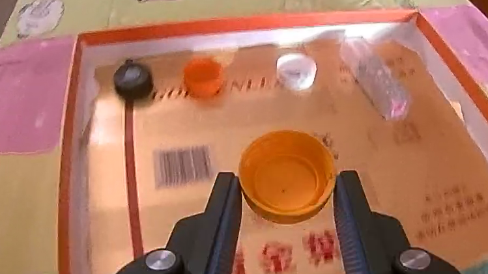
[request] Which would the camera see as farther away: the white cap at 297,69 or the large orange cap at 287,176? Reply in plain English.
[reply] I'd go with the white cap.
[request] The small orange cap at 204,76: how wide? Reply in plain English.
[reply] Maybe 3.2 cm.
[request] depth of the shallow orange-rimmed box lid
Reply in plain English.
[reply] About 31.6 cm.
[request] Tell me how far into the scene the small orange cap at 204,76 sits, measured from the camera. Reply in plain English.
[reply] Looks like 29.5 cm.
